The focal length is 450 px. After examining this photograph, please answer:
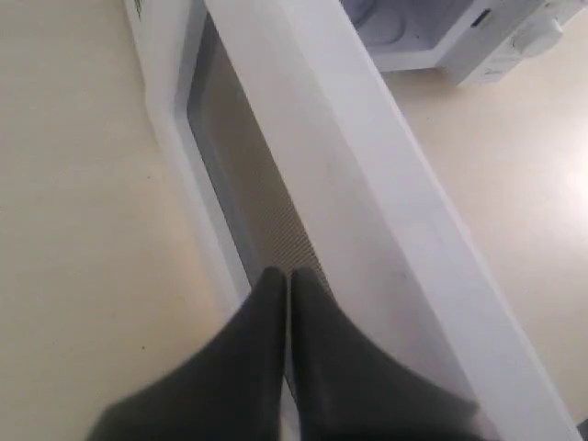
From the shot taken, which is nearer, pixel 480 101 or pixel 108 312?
pixel 108 312

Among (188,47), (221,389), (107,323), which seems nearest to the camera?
(221,389)

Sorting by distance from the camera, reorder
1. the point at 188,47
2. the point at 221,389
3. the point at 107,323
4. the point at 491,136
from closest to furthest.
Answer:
1. the point at 221,389
2. the point at 188,47
3. the point at 107,323
4. the point at 491,136

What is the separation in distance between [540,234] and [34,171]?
52.5cm

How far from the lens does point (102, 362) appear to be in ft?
1.081

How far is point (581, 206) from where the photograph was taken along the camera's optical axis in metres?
0.570

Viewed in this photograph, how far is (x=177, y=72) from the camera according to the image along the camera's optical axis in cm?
32.5

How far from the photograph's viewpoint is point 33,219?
35.8 centimetres

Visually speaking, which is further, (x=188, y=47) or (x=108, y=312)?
(x=108, y=312)

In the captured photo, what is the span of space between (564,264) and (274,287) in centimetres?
52.4

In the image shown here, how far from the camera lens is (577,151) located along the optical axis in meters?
0.616

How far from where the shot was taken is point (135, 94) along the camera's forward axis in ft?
1.431

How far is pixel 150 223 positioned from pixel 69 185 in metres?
0.072

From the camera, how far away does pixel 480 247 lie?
1.607 feet

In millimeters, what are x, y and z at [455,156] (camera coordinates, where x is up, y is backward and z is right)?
(51, -538, 193)

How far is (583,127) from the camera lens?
0.644 m

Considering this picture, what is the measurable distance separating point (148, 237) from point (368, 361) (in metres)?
0.336

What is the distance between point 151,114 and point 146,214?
0.313ft

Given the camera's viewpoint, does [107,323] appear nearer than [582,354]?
Yes

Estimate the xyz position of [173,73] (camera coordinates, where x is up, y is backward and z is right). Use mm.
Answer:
(93, -335, -88)

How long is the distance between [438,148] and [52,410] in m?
0.452

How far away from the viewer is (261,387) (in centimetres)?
6.2

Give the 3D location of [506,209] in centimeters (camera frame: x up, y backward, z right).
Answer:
(-1.1, -52.6, 24.8)
